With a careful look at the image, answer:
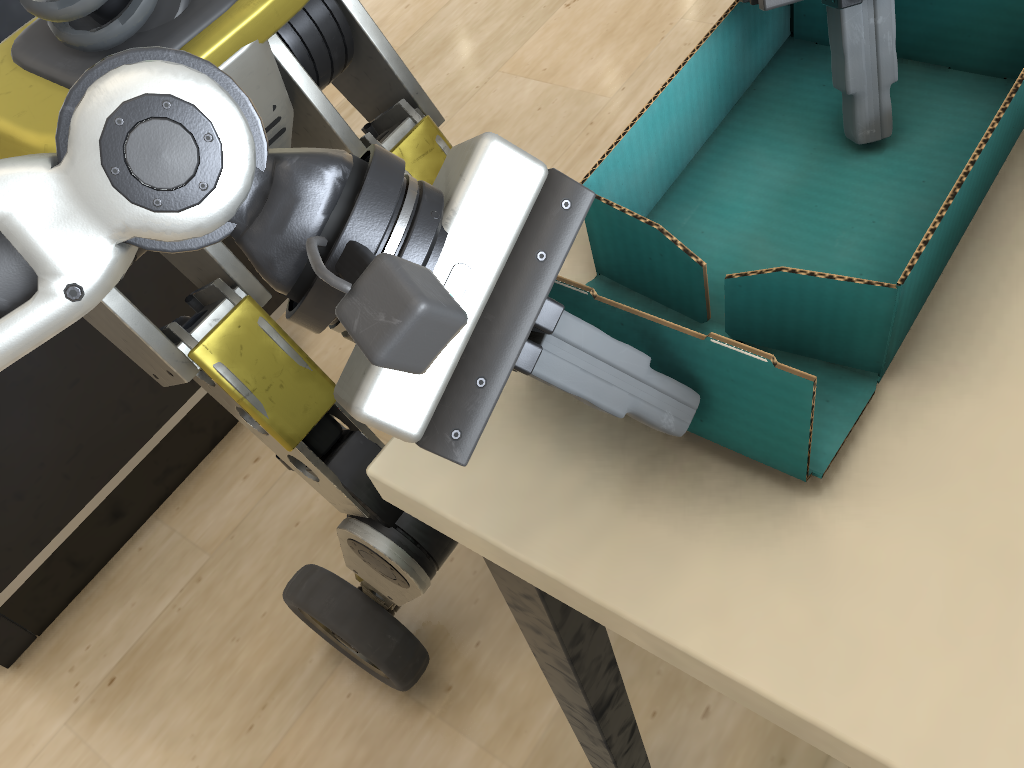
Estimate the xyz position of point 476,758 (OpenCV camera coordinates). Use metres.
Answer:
(-0.045, 0.473, 1.135)

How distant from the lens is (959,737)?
0.319 m

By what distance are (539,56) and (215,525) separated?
4.111 ft

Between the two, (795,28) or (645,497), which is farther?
(795,28)

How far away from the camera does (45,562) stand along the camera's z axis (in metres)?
1.339

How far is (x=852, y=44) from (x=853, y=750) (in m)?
0.342

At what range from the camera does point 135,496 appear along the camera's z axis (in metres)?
1.433

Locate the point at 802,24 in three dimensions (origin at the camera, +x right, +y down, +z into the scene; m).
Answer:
(0.181, -0.224, 0.560)

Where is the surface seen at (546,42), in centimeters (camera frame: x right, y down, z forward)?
(7.9, -78.1, 205.6)

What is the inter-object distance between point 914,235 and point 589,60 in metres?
1.652

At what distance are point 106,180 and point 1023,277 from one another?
1.314 feet

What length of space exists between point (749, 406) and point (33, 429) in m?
1.163

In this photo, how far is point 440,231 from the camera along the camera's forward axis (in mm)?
309

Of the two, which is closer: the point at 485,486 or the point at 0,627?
the point at 485,486

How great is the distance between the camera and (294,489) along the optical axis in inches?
56.93

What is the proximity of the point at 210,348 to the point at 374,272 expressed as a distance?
0.494 meters

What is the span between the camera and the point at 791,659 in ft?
1.138

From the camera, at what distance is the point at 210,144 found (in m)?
0.272

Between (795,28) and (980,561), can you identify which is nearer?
(980,561)

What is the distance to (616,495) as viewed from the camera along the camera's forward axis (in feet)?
1.330

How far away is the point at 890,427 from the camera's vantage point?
0.397m

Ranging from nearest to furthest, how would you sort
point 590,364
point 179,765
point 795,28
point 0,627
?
point 590,364 → point 795,28 → point 179,765 → point 0,627

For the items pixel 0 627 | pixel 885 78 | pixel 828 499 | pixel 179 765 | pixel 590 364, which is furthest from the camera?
pixel 0 627
